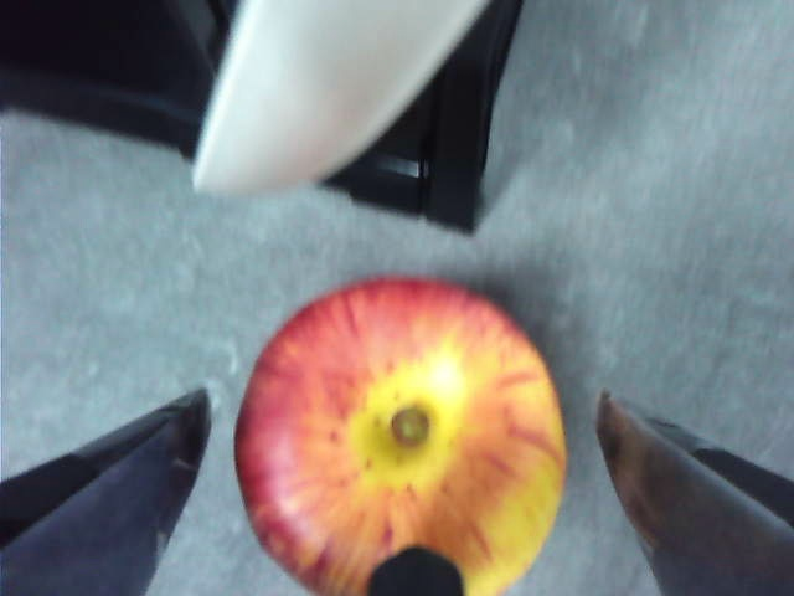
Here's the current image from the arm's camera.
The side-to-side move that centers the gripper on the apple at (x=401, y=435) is 1 millimetre left.
